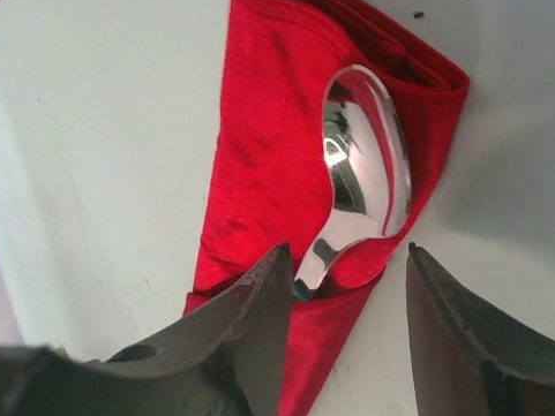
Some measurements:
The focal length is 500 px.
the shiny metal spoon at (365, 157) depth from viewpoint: 0.139 meters.
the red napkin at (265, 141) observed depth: 0.175 meters.
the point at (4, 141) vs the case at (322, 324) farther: The point at (4, 141).
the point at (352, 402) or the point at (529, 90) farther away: The point at (352, 402).
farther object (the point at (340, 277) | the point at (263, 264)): The point at (340, 277).
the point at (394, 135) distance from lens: 0.130 meters.
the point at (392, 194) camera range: 0.138 meters.
